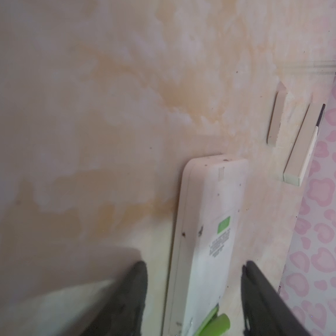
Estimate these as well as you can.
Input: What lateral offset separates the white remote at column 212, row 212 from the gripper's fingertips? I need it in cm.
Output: right by 1.1cm
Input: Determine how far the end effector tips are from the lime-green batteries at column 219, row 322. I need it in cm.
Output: ~8.5cm
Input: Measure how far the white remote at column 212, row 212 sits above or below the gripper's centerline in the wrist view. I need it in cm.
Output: up by 1.7cm
